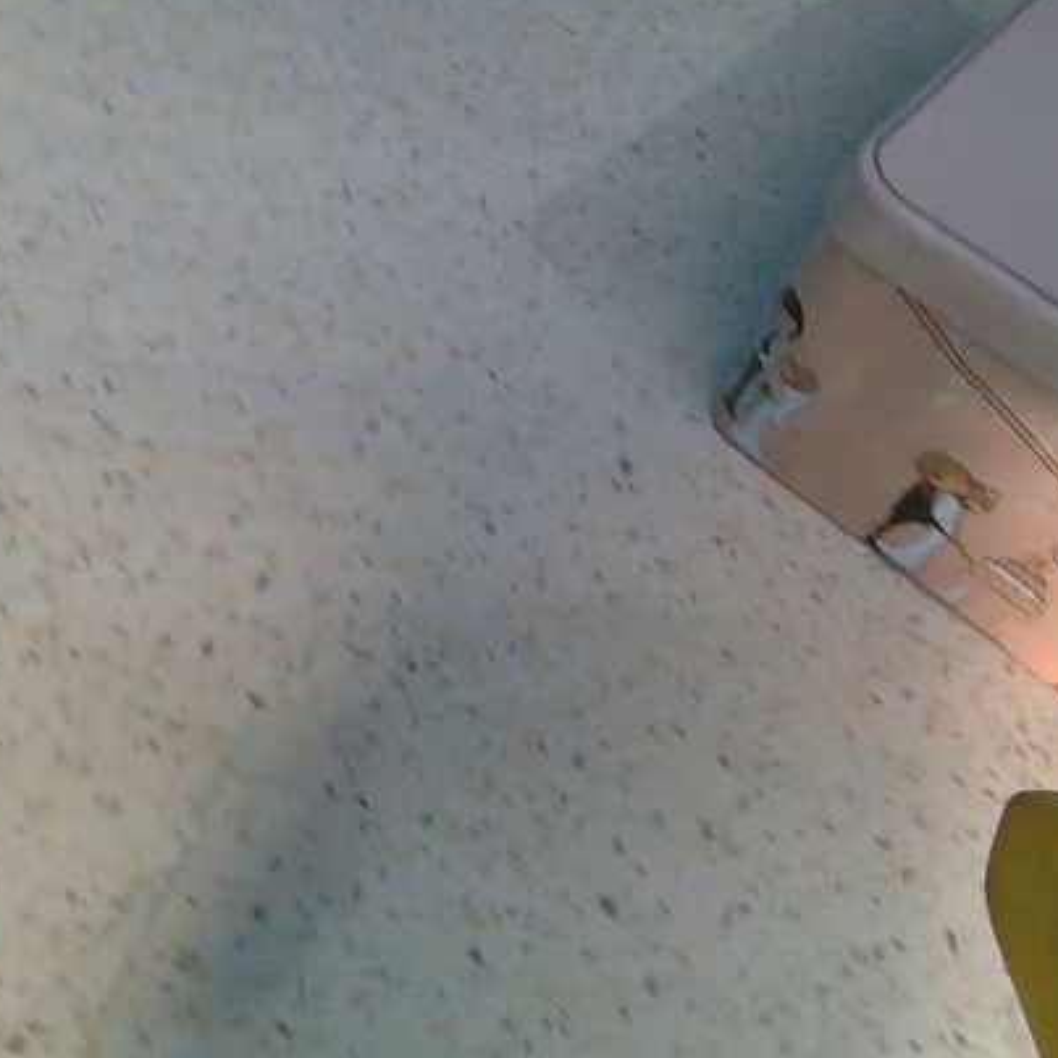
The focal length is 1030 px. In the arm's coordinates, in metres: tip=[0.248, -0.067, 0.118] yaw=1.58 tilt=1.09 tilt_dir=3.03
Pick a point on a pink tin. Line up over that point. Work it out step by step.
Pink tin: pixel (1027, 374)
Where the gripper would land: (343, 1006)
Error right in the picture ≈ 0.118 m
Error up in the picture ≈ 0.107 m
Picture right, in the arm's axes = (cos(yaw), sin(yaw)) = (cos(1.58), sin(1.58)) = (-0.009, 1.000)
Picture up, in the arm's axes = (-sin(yaw), cos(yaw)) = (-1.000, -0.009)
Move = error right × picture right + error up × picture up = 0.118 × (-0.009, 1.000) + 0.107 × (-1.000, -0.009) = (-0.108, 0.117) m
Target = tip + move = (0.248, -0.067) + (-0.108, 0.117) = (0.140, 0.050) m
Length of the move = √((-0.108)² + 0.117²) = 0.159 m
Lined up to begin with (within 0.02 m)? 0.159 ≥ 0.02, so no
